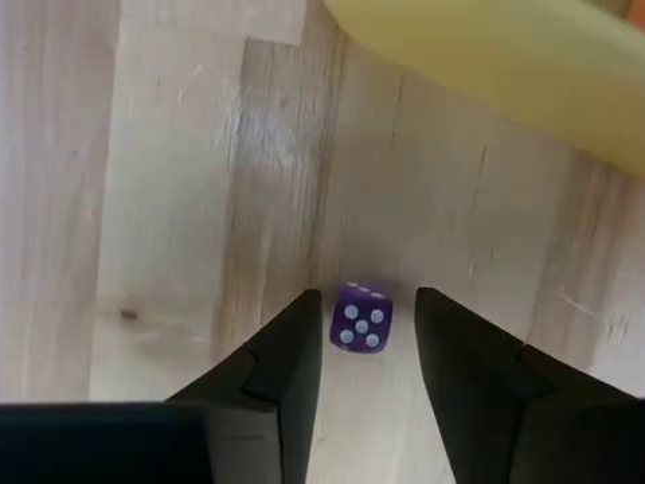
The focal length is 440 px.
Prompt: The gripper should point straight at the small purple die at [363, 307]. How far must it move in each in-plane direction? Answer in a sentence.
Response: In its own frame, the gripper should go toward the small purple die at [363, 307] by 0.004 m to the left and 0.003 m up.

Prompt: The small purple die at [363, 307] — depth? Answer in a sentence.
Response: From the lens, the small purple die at [363, 307] is about 0.109 m away.

